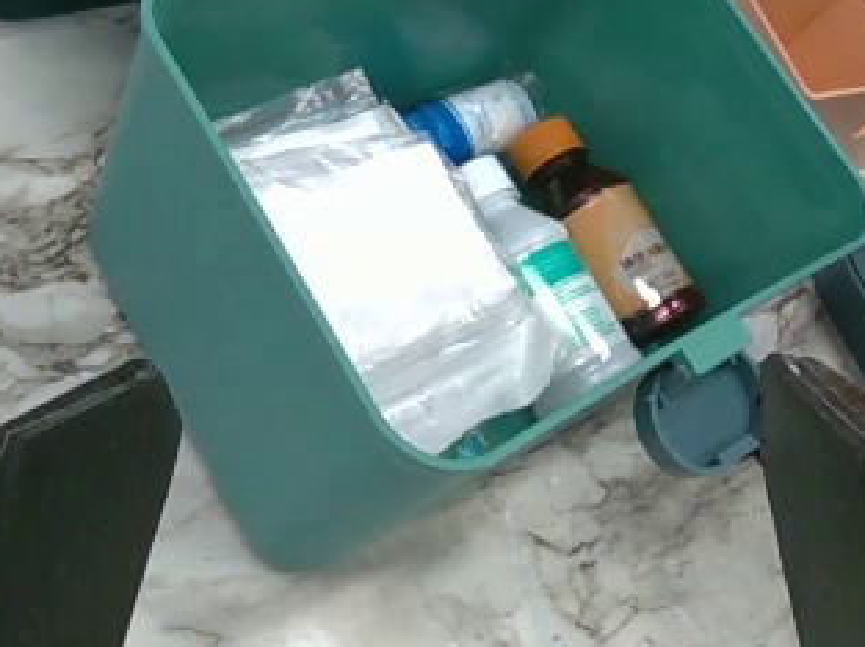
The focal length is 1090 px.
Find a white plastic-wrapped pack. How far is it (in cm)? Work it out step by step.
Position in the image: (446, 341)
Opposite edges: (300, 92), (493, 415)
Size in pixels = √((493 - 300)² + (415 - 92)²) = 376 px
Actual size ≈ 11.9 cm
Distance from the camera = focal length · actual size / size in pixels = 1090 · 11.9 / 376 = 34.5 cm
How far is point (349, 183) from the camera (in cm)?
32.7
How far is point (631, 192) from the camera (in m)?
0.438
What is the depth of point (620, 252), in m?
0.424
